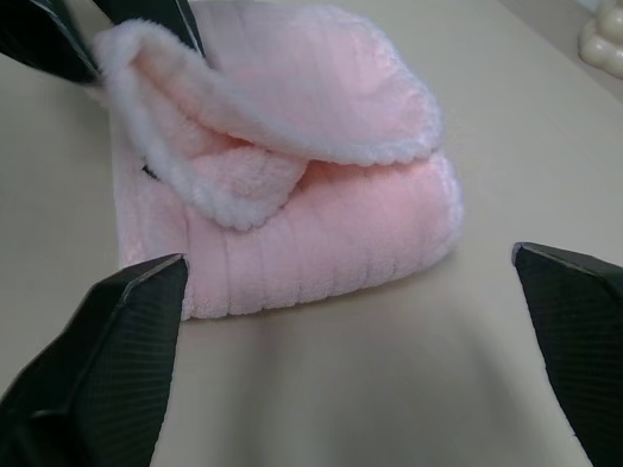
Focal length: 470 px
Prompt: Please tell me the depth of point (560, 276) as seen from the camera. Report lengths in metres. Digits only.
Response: 0.084

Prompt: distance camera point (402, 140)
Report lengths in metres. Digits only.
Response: 0.175

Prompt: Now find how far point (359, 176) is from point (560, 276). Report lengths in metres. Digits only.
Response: 0.094

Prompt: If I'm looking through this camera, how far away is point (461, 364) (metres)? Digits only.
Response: 0.161

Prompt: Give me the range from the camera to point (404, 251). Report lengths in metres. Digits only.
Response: 0.168

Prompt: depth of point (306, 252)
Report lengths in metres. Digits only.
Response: 0.154

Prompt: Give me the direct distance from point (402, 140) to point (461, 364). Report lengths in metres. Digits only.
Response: 0.083

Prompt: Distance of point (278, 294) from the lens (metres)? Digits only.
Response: 0.152

